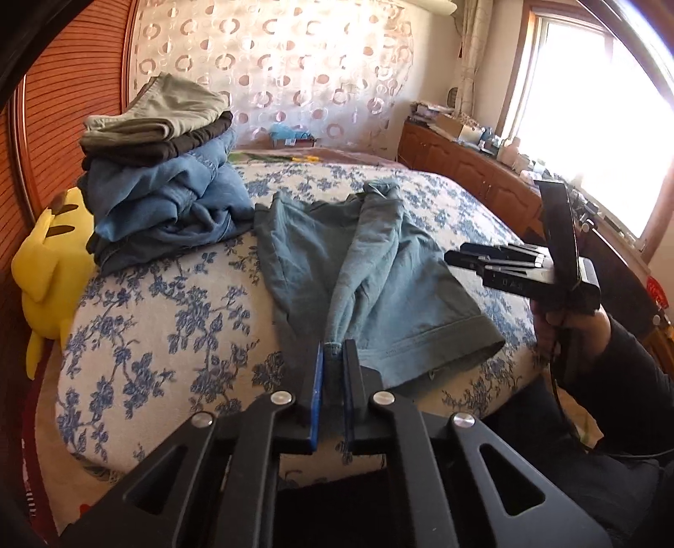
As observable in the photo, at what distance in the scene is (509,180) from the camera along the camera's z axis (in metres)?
1.188

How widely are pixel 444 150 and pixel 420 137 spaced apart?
1.086ft

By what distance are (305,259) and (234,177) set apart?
20.6 cm

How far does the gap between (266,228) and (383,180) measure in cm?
30.8

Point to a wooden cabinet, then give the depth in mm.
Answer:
(468, 168), 1478 mm

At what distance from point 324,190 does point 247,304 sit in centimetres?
25.3

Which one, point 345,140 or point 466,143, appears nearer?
point 466,143

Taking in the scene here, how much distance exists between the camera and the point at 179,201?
0.675 ft

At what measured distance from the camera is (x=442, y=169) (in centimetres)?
171.9

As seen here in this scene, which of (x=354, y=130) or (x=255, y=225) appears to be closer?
(x=255, y=225)

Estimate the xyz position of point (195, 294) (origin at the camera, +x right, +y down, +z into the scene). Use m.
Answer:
(-0.125, 0.013, 0.208)

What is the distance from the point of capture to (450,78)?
1.722 m

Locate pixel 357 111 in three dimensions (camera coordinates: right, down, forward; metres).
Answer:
(0.188, -1.405, 1.835)

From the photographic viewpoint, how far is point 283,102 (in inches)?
65.16

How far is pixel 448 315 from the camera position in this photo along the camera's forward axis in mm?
223

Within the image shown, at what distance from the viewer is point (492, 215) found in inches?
18.75

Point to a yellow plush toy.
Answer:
(50, 269)

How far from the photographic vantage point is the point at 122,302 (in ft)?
0.596

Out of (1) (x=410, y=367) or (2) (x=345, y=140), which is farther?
(2) (x=345, y=140)
